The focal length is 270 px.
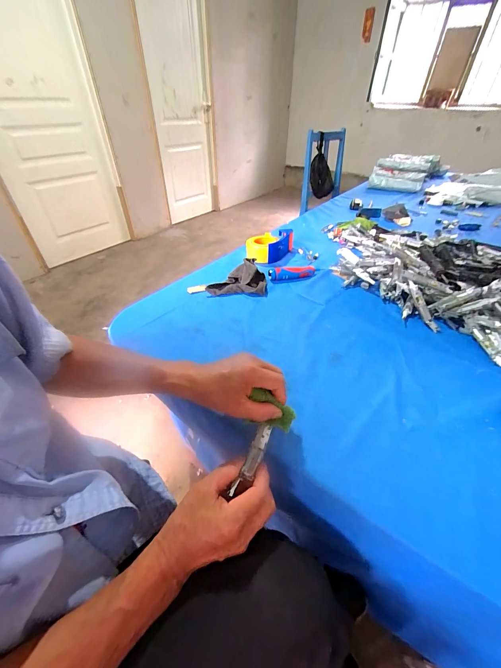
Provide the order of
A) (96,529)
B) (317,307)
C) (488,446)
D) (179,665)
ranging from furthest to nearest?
(317,307), (488,446), (96,529), (179,665)

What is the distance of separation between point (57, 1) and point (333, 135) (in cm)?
178.1

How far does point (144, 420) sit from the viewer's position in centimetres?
114.5

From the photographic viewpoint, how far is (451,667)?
497 millimetres

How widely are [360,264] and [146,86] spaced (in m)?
2.515

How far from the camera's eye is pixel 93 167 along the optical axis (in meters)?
2.102

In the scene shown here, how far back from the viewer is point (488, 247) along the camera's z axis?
84.1cm

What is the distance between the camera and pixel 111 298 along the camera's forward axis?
1767 millimetres

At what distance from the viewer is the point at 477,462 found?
36.1 cm

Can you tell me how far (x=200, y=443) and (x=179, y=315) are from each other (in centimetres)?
33.2

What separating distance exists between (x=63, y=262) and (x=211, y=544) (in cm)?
234.3

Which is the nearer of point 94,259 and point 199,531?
point 199,531

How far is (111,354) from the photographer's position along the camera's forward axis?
0.370m

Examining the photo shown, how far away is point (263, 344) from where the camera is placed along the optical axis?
54.0cm

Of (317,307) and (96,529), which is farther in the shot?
(317,307)

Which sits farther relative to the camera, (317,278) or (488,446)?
(317,278)

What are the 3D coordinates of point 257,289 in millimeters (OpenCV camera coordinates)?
(17, -112, 679)

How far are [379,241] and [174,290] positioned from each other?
0.592 metres

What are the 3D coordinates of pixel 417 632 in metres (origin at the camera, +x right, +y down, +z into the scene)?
(0.321, 0.575, 0.524)

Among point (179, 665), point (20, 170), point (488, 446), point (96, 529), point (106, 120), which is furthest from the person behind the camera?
point (106, 120)

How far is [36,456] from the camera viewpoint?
0.919 feet

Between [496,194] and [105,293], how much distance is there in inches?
86.65

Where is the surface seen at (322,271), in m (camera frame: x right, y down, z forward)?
(0.198, -0.172, 0.750)
